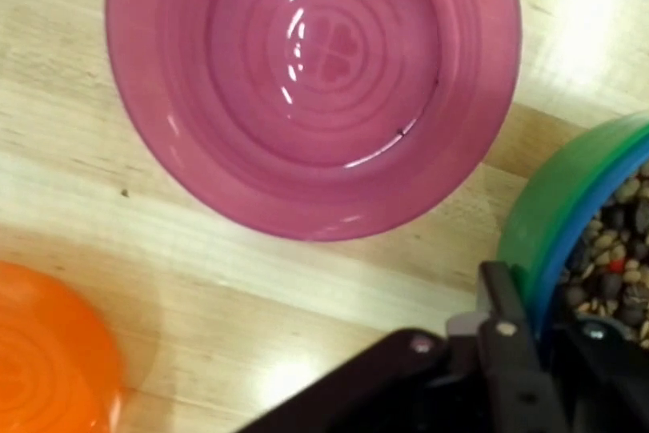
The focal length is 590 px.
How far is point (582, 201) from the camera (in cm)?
14.3
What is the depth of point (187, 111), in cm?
20.6
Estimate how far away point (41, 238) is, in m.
0.227
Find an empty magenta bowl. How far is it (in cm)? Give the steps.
Position in the image: (323, 57)
Opposite edges: (121, 97), (511, 97)
Apparent size = 511 - 121 = 390 px
Physical size: about 14.1 cm
Depth = focal length * physical size / apparent size = 590 * 14.1 / 390 = 21.3 cm
